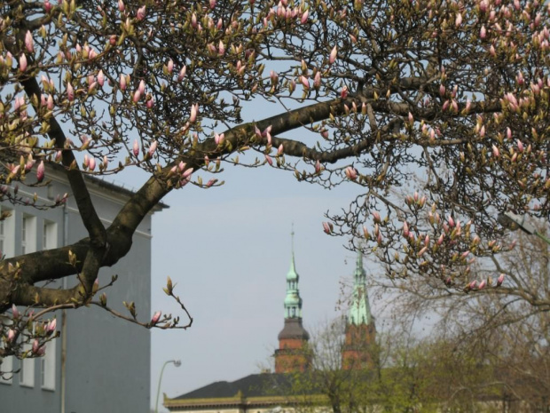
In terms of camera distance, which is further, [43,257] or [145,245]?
[145,245]

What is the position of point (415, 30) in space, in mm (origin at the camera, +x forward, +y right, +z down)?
(12000, 1516, -1894)

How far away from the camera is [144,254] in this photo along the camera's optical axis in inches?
2232

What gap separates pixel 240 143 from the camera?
408 inches

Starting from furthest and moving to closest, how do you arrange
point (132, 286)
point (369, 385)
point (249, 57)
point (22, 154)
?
point (369, 385) > point (132, 286) > point (249, 57) > point (22, 154)

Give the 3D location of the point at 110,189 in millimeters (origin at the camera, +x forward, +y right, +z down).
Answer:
(52156, -7713, -790)

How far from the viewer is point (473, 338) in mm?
33219

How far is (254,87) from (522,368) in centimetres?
3092

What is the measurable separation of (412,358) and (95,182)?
2457 cm

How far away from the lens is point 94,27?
10820 mm

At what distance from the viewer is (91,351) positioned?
165 feet

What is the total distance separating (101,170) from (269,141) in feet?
5.72

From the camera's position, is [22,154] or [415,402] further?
[415,402]

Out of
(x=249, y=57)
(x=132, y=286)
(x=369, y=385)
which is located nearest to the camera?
(x=249, y=57)

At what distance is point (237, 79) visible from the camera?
1095 centimetres

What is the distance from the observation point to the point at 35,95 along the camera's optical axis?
8.54 m

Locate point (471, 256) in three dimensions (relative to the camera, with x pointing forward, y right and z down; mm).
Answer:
(11523, 2035, 514)

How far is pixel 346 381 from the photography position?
66750 mm

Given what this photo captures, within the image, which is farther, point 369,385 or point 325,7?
point 369,385

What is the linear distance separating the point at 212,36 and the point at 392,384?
186 ft

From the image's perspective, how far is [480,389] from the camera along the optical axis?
38.1 meters

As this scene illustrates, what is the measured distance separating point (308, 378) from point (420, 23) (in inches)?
2315

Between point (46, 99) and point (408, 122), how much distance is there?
3.86m
